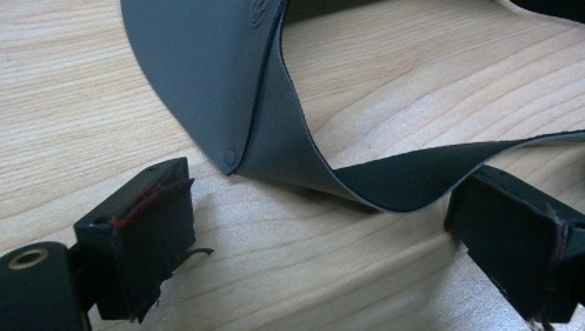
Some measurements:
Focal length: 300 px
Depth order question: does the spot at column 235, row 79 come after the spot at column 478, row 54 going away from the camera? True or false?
false
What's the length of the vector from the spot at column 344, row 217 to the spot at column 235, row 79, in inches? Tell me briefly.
I'd say 2.2 inches.
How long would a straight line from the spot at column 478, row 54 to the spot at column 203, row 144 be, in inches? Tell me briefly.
That's roughly 5.0 inches.
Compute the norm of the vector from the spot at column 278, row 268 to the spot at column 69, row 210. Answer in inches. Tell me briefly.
Somewhere around 2.9 inches.
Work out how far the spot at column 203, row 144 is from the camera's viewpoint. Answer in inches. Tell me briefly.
4.3 inches or so.
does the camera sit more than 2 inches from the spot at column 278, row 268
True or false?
true
